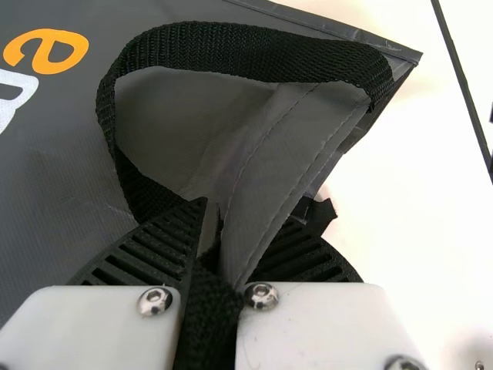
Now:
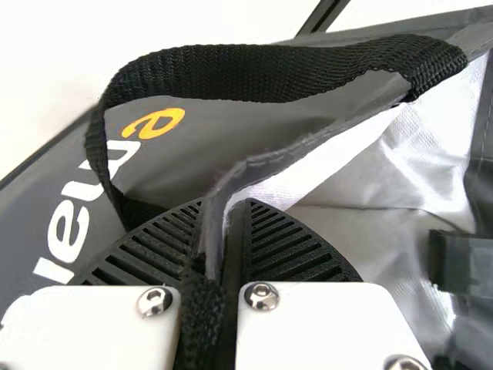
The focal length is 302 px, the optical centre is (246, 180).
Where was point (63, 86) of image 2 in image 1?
out of view
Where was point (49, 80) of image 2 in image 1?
out of view
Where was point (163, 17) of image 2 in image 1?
out of view
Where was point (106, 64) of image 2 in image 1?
out of view
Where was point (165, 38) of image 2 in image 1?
out of view
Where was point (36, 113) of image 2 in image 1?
out of view
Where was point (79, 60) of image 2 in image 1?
out of view
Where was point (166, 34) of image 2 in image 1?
out of view
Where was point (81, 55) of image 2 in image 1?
out of view
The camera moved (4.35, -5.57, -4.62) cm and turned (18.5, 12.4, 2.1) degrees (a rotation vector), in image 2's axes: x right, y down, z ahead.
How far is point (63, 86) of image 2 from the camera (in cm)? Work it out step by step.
In image 1: out of view, so can't triangulate
Depth by eye ≈ 32.5 cm
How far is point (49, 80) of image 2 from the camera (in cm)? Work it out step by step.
In image 1: out of view, so can't triangulate
Depth by eye ≈ 31.2 cm
